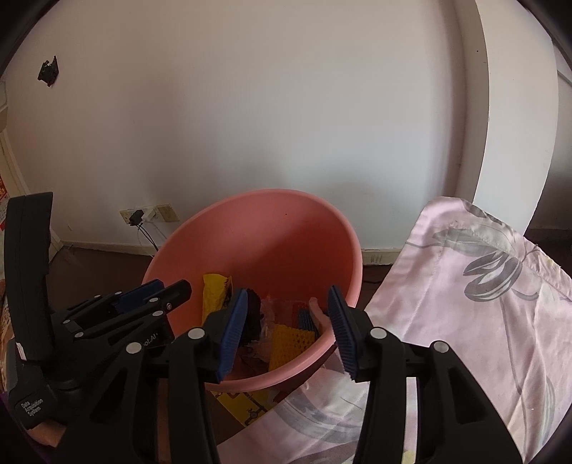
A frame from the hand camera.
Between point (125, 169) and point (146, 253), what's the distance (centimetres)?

Around 57.9 centimetres.

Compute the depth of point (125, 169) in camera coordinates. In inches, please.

It's 27.7 inches away.

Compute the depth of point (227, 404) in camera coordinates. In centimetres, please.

Somewhere near 28.3 centimetres.

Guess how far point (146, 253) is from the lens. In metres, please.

It's roughly 1.107 metres from the lens.

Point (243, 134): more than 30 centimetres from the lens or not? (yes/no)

yes

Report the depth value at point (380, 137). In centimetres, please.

It's about 46.2 centimetres away.

